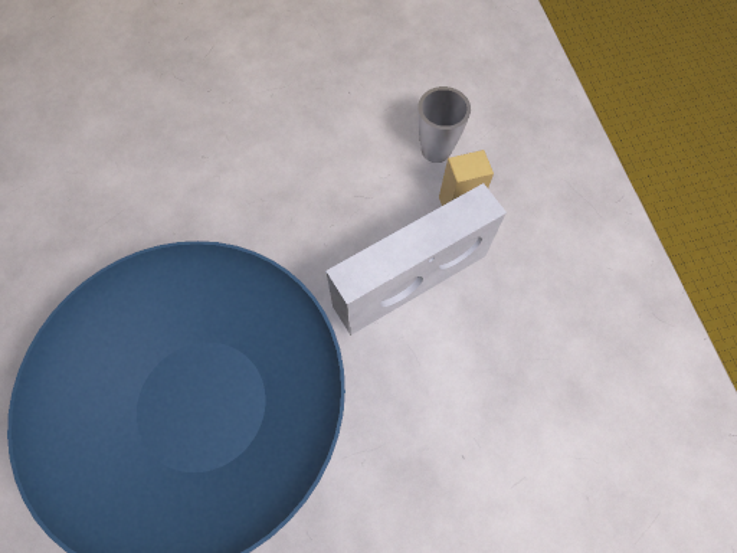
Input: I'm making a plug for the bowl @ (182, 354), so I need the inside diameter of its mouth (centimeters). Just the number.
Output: 23
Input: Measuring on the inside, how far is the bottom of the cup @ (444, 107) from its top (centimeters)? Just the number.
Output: 6
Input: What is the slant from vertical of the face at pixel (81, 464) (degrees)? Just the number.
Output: 52
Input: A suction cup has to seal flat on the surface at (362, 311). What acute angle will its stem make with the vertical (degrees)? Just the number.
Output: 90
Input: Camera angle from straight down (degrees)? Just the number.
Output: 22
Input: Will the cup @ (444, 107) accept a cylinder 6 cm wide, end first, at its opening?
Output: no
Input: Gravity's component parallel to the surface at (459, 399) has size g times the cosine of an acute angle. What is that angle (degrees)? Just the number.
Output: 90
